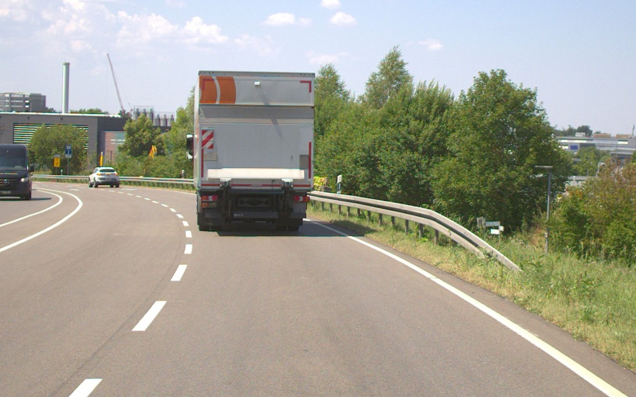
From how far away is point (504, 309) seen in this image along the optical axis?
634 inches

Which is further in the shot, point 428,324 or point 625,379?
point 428,324

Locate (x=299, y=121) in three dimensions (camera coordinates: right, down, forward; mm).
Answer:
(-396, -1643, 30994)

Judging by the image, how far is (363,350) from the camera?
12377 mm

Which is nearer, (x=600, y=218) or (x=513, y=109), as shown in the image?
(x=600, y=218)

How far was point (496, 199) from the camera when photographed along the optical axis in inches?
2760

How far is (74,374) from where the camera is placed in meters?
10.7

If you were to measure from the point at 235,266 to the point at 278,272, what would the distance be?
1347 mm

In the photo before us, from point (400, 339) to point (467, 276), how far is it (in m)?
7.60

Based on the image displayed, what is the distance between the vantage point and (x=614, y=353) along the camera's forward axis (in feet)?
39.1

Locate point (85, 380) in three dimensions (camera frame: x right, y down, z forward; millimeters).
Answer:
(-1698, 1322, 10567)

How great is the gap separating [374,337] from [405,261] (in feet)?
35.6

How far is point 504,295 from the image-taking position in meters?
17.9

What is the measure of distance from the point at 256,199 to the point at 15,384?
24573mm

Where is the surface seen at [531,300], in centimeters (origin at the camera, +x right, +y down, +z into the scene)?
(247, 118, 1664)

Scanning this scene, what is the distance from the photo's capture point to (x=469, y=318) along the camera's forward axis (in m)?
15.0

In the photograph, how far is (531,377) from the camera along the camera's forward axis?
10807 mm

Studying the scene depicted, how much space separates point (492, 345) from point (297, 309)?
11.9 ft

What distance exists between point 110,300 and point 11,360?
206 inches

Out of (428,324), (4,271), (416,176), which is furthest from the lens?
(416,176)

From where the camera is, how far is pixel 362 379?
35.0ft

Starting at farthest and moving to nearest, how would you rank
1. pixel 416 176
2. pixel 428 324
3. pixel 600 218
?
pixel 416 176 > pixel 600 218 > pixel 428 324

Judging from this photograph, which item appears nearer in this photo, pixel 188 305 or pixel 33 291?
pixel 188 305
